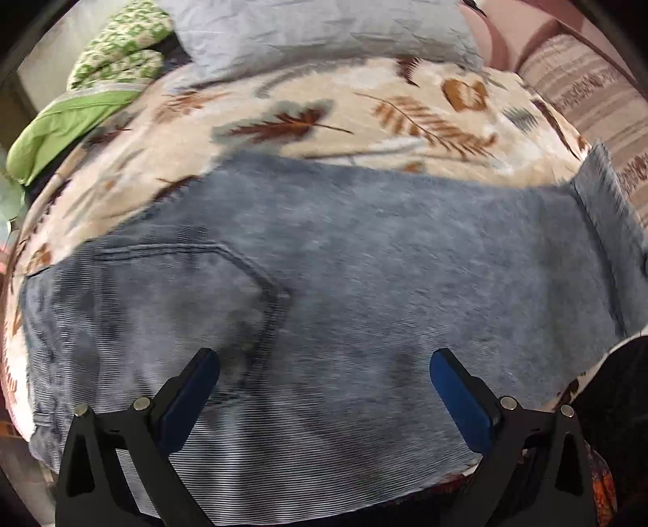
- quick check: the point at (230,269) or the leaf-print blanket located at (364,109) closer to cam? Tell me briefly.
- The point at (230,269), by the look of it.
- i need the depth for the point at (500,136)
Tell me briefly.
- Looks like 22.0 centimeters.
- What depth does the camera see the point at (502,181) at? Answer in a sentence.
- That's 19.8 centimeters.
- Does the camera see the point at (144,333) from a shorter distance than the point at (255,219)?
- Yes.
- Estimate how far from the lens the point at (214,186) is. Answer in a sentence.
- The camera is 17.5 centimeters from the point at (214,186).
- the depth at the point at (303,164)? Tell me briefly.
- Looks like 17.6 centimeters.
